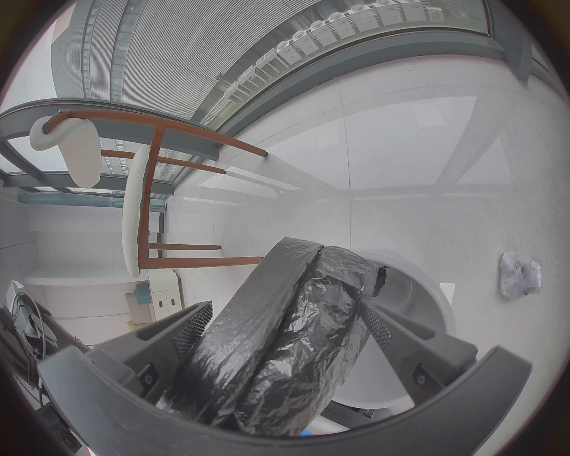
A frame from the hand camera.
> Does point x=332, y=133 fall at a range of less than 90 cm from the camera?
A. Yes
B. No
A. Yes
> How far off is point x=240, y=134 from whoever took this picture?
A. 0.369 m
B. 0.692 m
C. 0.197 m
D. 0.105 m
B. 0.692 m
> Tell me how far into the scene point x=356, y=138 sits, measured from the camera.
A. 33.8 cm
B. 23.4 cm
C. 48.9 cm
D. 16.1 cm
A. 33.8 cm
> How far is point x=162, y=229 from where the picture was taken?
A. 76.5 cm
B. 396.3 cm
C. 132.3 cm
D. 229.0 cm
D. 229.0 cm
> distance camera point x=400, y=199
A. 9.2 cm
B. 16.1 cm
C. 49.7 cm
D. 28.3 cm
D. 28.3 cm
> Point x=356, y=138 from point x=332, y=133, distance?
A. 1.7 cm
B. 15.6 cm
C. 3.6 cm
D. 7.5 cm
D. 7.5 cm
